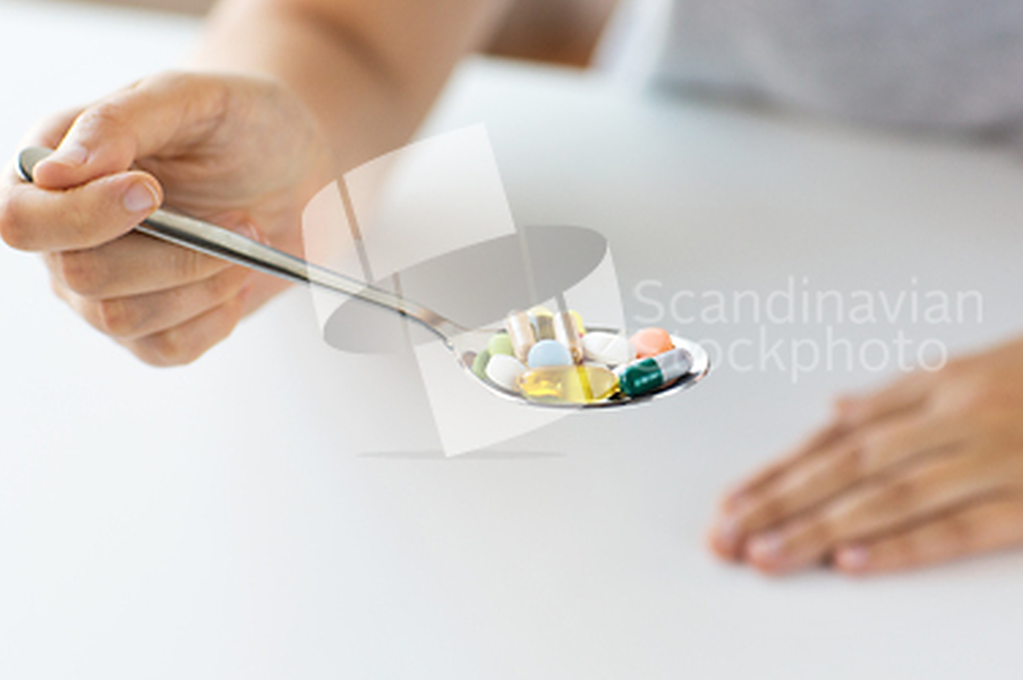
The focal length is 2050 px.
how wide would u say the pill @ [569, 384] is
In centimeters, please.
0.9 centimeters
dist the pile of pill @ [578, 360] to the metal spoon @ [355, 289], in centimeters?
6.2 centimeters
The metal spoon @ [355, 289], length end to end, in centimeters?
17.9 centimeters
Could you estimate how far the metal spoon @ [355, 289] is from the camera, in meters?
0.535 meters
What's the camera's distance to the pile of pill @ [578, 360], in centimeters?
52.4 centimeters
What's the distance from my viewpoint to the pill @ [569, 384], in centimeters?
52.3 centimeters
